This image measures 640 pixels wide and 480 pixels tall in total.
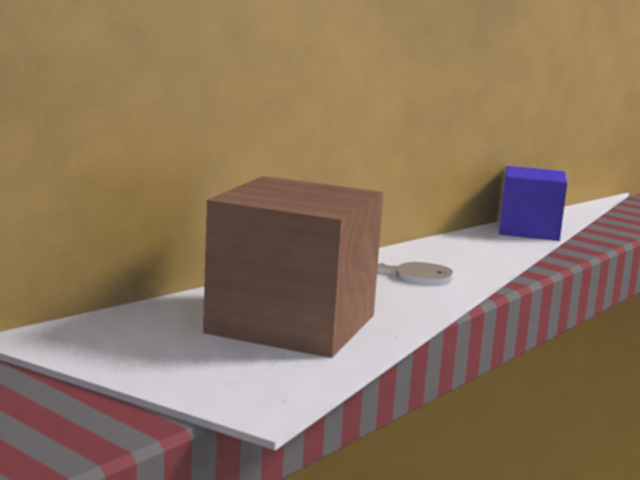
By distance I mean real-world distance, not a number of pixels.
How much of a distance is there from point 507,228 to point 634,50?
0.145 m

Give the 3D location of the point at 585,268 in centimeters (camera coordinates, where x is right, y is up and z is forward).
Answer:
(10.9, -1.2, 40.6)

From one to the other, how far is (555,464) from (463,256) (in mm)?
1920

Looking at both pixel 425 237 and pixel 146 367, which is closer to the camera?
pixel 146 367

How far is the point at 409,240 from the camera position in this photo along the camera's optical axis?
416mm

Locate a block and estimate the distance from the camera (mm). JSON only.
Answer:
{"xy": [533, 203], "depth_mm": 428}

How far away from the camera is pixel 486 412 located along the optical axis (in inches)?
95.94

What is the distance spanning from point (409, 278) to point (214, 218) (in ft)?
0.317

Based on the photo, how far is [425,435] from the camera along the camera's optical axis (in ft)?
7.531

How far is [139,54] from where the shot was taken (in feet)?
0.990

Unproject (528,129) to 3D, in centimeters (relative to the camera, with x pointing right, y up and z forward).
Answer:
(9.7, 5.1, 45.9)

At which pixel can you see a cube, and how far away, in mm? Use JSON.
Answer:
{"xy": [291, 264], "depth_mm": 283}

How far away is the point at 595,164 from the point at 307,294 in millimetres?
274

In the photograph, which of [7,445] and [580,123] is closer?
[7,445]

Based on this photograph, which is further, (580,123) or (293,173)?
(580,123)

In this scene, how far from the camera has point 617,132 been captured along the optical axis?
20.38 inches

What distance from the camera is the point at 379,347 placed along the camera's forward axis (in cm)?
29.7

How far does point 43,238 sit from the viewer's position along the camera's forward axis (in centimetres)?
29.3

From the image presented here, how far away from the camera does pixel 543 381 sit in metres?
2.647
